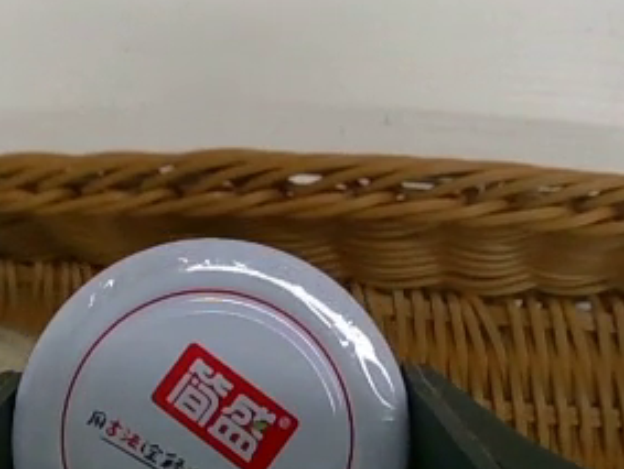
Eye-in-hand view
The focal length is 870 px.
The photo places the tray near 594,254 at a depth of 23 centimetres.
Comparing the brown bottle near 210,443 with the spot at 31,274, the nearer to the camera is the brown bottle near 210,443.
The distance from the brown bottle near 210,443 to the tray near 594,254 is 14 centimetres.
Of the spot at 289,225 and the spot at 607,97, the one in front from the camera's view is the spot at 289,225.
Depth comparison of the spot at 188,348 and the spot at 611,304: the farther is the spot at 611,304.
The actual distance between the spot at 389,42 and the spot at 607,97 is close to 7 centimetres.
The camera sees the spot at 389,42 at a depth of 30 centimetres.
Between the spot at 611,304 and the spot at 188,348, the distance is 16 centimetres.
